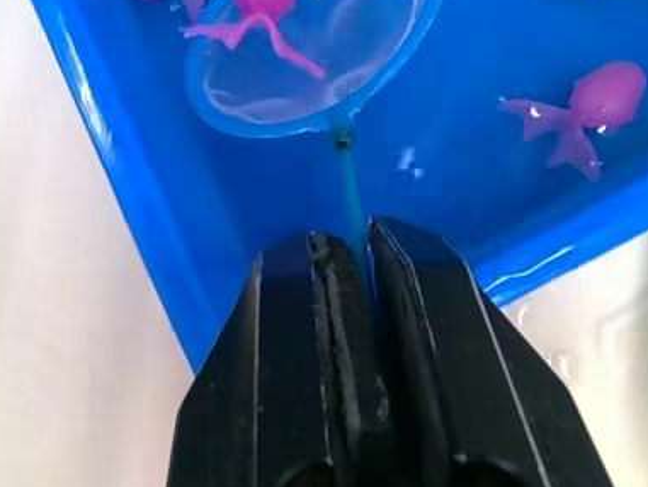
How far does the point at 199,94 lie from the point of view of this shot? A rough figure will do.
17 centimeters.
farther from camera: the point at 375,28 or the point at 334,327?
The point at 375,28.
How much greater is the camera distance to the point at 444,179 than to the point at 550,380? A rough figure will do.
13 centimeters.
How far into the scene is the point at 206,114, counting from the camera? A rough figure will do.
16 centimeters.
